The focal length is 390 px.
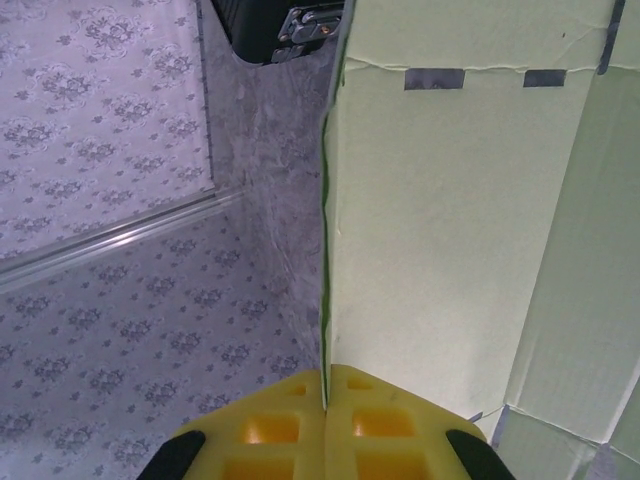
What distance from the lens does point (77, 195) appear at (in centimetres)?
61.5

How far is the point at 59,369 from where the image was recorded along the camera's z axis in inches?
24.18

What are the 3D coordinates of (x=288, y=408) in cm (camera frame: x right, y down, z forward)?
(-0.6, 3.1, 7.2)

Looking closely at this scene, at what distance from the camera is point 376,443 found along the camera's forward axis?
6.1 cm

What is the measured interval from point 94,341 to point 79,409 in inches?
4.11

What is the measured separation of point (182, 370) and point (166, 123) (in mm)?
398

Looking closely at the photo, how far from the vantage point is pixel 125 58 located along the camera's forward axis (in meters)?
0.477

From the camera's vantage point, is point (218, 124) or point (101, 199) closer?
point (218, 124)

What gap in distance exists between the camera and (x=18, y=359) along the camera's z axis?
61.1 cm

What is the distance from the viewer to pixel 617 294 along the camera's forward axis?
0.161 metres

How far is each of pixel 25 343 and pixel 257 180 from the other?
1.571 ft

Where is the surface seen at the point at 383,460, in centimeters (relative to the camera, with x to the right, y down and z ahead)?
(0.9, 3.3, 5.9)

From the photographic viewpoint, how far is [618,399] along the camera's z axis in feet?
0.576

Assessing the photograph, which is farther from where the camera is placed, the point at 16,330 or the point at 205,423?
the point at 16,330

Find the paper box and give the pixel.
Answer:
[439,221]

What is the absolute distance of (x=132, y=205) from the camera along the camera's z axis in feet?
2.309

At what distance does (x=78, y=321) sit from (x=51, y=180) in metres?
0.242

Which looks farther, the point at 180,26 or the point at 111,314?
the point at 111,314
